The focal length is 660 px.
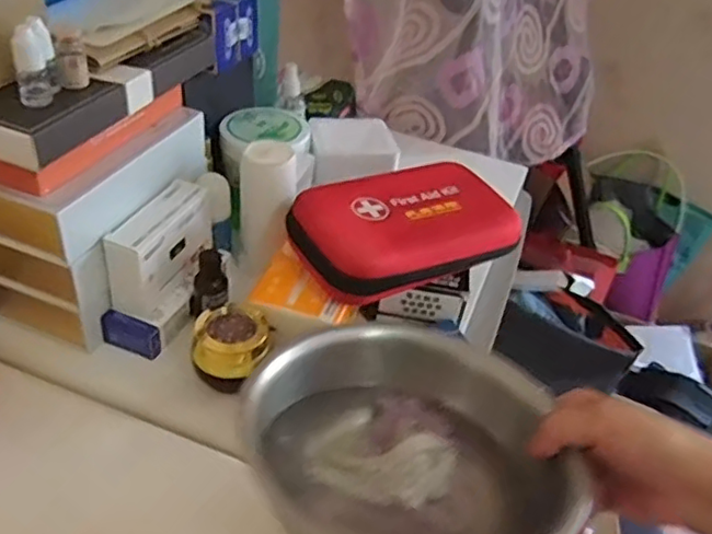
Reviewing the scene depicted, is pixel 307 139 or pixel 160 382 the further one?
pixel 307 139

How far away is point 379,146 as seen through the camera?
710 millimetres

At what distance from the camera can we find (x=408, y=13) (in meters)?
0.783

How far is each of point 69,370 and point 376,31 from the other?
49.2cm

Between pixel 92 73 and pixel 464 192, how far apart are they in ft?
1.132

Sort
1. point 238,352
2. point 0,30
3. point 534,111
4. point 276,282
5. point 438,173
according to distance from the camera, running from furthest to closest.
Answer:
point 534,111
point 438,173
point 276,282
point 238,352
point 0,30

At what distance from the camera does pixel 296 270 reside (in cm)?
59.9

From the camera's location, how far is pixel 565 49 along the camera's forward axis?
1113 mm

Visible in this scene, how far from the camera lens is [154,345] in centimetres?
57.2

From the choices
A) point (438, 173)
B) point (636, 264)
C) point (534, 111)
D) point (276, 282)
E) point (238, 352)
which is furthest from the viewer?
point (636, 264)

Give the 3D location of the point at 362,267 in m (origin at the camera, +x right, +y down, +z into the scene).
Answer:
(0.005, 0.000, 0.553)

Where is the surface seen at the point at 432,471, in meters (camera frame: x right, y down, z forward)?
(0.048, 0.129, 0.420)

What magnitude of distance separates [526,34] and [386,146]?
0.454m

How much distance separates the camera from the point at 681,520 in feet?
1.302

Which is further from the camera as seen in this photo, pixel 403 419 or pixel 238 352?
pixel 238 352

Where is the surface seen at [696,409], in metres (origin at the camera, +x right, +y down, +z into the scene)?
(0.718, 0.302, 1.401)

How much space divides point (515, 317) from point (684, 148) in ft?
2.759

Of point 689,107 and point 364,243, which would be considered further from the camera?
point 689,107

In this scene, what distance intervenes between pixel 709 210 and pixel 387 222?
1.449 m

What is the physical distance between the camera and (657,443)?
1.280 ft

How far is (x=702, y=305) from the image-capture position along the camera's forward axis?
1.833m

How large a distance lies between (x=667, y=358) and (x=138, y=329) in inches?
55.08

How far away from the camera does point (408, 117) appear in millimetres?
965
